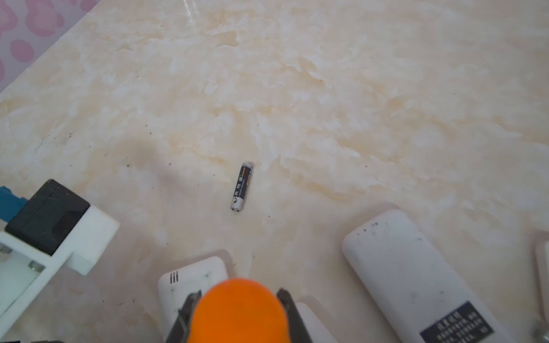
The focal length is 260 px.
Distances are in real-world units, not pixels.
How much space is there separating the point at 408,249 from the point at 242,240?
0.392 ft

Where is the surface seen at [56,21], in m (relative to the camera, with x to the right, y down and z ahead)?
(-0.393, -0.254, 0.405)

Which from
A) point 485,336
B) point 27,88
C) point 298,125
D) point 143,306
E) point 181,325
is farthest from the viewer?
point 27,88

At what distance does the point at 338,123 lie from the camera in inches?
10.40

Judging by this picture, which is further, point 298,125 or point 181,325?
point 298,125

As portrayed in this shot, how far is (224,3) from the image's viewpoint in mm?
360

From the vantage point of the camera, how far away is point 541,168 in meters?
0.238

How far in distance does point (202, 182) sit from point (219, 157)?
0.029 m

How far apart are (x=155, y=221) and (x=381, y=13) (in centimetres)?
33.9

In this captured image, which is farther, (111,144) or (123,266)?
(111,144)

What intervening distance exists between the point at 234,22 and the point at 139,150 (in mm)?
208

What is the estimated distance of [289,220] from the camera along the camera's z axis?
22.5 cm

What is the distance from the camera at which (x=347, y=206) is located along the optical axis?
22.9 centimetres

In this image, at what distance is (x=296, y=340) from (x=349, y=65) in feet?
0.922

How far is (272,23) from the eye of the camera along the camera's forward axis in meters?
0.334

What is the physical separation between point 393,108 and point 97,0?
22.08 inches

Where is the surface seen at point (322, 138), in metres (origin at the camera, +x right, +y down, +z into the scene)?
(0.044, -0.030, 0.258)

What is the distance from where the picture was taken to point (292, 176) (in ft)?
0.796

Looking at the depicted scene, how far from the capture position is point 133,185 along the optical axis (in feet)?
0.800

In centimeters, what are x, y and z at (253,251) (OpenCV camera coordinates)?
(-1.9, 6.1, 21.5)

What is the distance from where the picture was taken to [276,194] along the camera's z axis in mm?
235

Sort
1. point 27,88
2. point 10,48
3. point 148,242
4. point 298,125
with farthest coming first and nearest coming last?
point 10,48, point 27,88, point 298,125, point 148,242

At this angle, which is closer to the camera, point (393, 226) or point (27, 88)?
point (393, 226)
